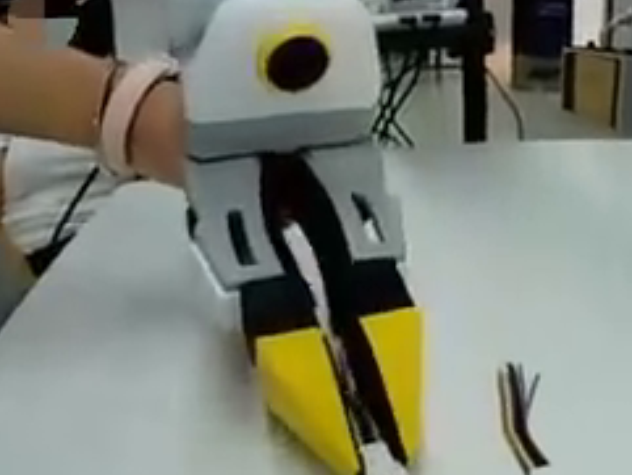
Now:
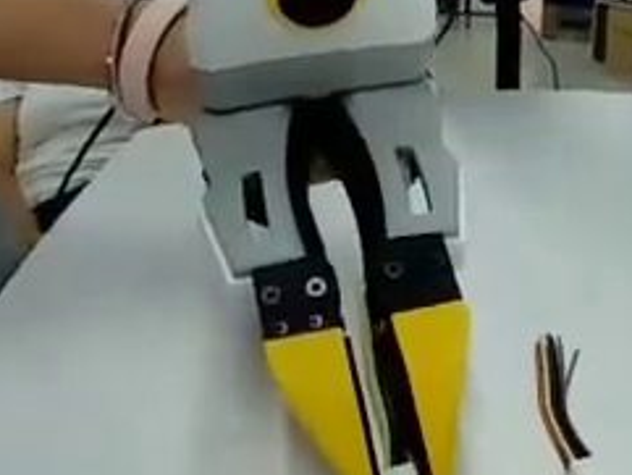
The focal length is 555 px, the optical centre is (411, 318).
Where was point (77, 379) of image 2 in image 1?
[73, 407]
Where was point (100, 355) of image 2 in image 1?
[95, 386]
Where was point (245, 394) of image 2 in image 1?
[231, 411]
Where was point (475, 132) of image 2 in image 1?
[440, 182]
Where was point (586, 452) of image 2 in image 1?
[544, 462]
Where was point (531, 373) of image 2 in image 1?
[495, 397]
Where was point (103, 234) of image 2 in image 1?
[92, 278]
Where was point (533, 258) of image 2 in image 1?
[496, 293]
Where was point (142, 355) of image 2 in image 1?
[135, 385]
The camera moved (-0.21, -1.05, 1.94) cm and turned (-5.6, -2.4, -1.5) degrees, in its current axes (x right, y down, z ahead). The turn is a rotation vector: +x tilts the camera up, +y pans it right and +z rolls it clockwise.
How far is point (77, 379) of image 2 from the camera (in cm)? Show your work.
In image 1: (73, 407)
Lens distortion: too large to triangulate
Depth by eye ~ 19.6 cm
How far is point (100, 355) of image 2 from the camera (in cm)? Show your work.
In image 1: (95, 386)
Lens distortion: too large to triangulate
Depth by eye ~ 20.8 cm
